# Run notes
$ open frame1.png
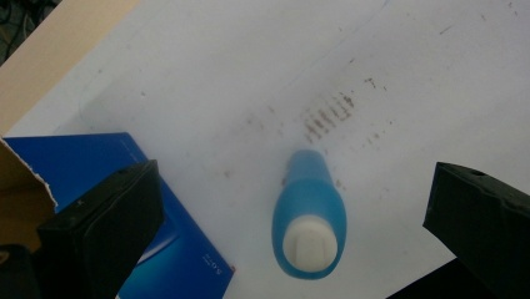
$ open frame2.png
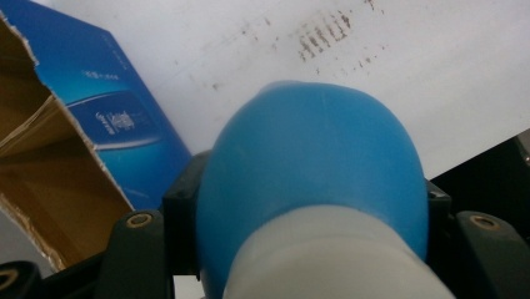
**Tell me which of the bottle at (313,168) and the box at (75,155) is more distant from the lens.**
the box

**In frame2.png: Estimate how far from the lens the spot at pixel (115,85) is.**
28.5cm

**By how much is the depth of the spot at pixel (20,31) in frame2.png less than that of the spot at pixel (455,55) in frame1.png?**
11.1cm

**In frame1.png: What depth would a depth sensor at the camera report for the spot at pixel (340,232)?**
18.0cm

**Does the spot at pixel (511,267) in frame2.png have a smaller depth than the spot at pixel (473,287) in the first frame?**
yes

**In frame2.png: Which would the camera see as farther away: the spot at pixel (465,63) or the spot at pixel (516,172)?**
the spot at pixel (516,172)

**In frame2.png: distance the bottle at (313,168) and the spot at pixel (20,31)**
25.0cm

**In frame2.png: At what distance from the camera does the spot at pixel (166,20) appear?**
33.7cm

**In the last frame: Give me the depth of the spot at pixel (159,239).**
6.3cm

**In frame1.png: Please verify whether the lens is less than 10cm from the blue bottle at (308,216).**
no

